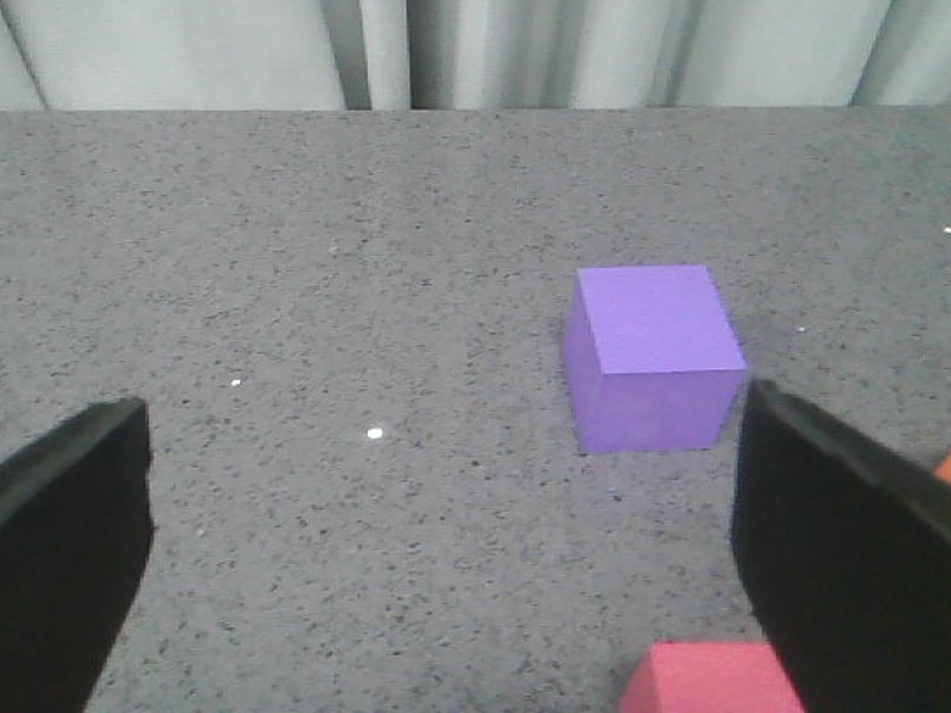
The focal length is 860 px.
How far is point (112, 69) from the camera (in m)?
0.560
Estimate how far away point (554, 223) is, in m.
0.504
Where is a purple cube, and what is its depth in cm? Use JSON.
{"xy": [655, 367], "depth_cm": 35.5}
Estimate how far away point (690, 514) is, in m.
0.373
